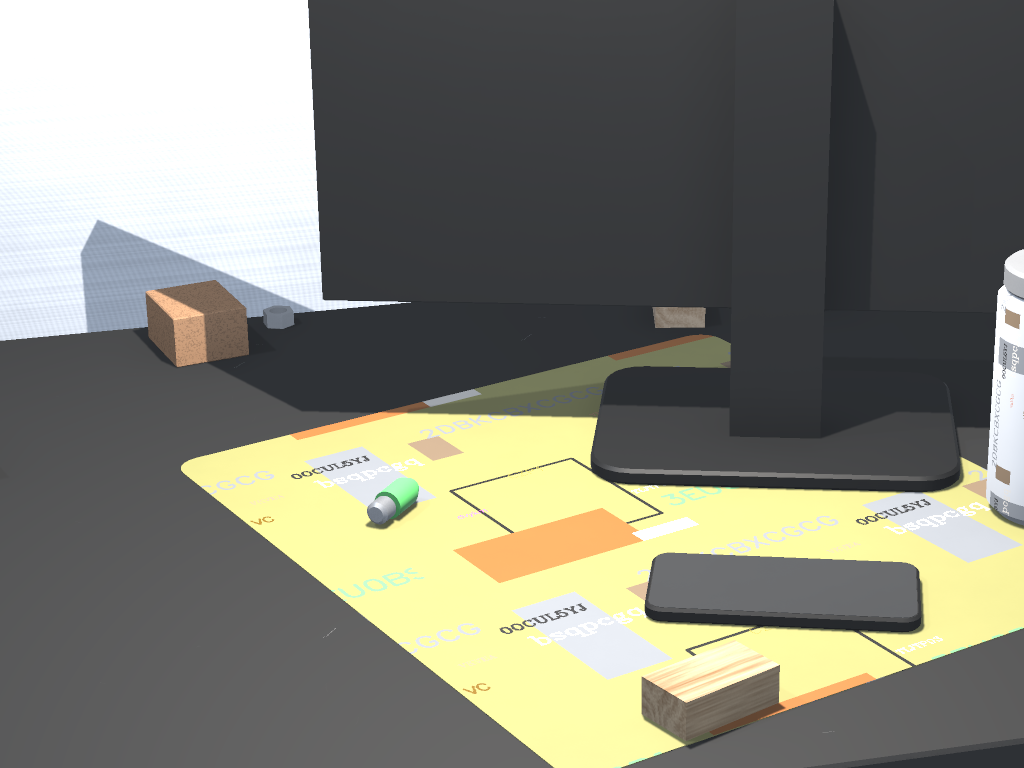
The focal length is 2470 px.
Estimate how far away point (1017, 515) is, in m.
1.399
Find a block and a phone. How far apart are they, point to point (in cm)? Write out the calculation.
Block: at (710, 690), depth ~ 119.1 cm
Phone: at (784, 592), depth ~ 131.5 cm
Gap in the image plane ~ 6.1 cm
Depth gap = 131.5 - 119.1 = 12.4 cm
Straight-line distance = sqrt(gap in the image plane**2 + depth gap**2) = sqrt(6.1**2 + 12.4**2) = 13.8 cm
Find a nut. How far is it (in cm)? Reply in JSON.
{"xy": [278, 317], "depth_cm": 172.0}
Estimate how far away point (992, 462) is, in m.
1.409
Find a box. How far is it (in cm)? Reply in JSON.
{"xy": [197, 323], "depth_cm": 165.3}
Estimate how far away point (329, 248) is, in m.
1.517
